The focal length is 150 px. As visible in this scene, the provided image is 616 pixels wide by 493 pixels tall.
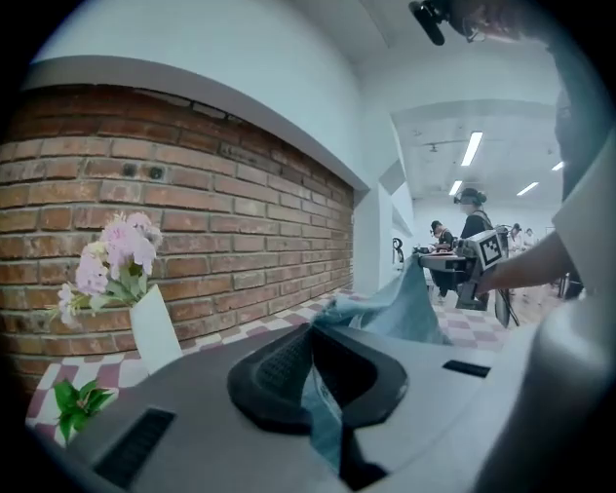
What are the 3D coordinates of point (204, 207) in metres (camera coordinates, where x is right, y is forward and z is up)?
(-0.286, 0.348, 0.110)

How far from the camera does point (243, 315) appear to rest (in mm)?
432

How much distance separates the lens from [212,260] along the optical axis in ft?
1.21

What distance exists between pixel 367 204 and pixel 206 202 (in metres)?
0.96

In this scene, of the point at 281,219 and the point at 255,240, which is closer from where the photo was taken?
the point at 255,240

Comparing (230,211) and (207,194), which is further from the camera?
(230,211)

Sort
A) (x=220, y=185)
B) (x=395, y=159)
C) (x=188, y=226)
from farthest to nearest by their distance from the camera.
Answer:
1. (x=395, y=159)
2. (x=220, y=185)
3. (x=188, y=226)

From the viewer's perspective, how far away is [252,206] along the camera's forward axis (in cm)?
46.3

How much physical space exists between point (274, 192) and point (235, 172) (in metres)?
0.16

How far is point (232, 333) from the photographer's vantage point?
36.9cm

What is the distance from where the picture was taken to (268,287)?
1.673 ft

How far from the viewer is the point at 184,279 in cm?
31.0

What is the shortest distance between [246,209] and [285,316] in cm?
40.0

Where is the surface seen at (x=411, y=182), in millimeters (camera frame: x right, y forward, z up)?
(3115, 3674, 1935)

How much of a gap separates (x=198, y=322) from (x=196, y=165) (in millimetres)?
441

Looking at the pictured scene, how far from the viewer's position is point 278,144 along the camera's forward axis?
527mm

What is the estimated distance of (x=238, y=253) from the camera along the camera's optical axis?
430 millimetres

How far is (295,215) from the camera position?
2.009 feet

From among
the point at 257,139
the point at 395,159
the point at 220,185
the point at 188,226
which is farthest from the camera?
the point at 395,159

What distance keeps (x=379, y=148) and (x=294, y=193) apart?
0.80 m

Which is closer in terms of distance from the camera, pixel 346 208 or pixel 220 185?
pixel 220 185

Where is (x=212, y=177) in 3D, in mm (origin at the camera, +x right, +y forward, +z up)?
(-275, 360, 201)

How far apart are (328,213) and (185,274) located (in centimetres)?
70.1
